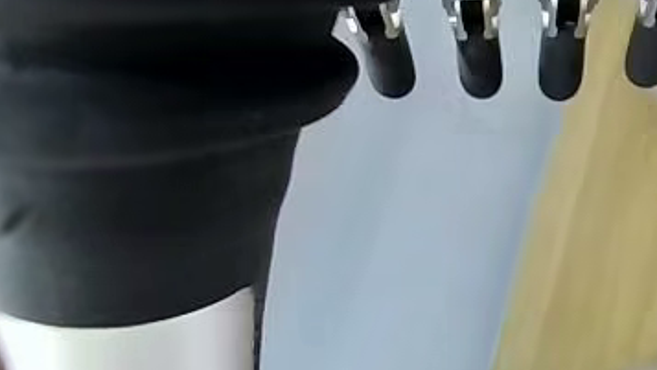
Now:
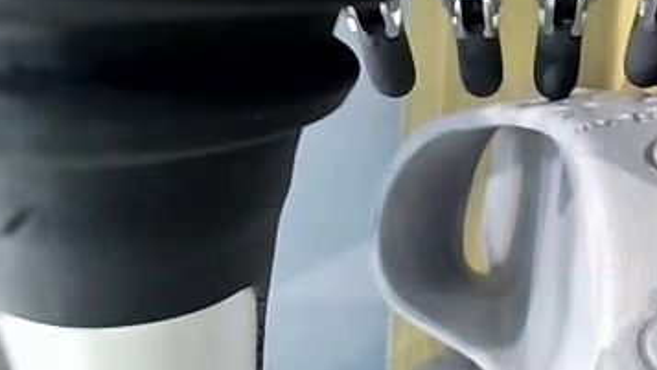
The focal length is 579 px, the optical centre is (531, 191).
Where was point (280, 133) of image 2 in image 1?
on the gripper
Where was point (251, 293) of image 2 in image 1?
on the gripper
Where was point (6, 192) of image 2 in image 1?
on the gripper
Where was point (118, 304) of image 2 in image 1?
on the gripper
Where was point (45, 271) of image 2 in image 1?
on the gripper
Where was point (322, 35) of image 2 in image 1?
on the gripper
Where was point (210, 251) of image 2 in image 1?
on the gripper
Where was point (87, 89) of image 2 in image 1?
on the gripper
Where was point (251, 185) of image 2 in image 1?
on the gripper
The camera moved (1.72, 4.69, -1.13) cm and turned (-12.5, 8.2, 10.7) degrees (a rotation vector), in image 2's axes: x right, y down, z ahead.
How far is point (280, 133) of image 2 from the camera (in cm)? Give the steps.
In image 1: it moves with the camera, so can't triangulate
Estimated depth ≈ 6.2 cm
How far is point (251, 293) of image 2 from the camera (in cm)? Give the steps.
In image 1: it moves with the camera, so can't triangulate
Estimated depth ≈ 7.3 cm
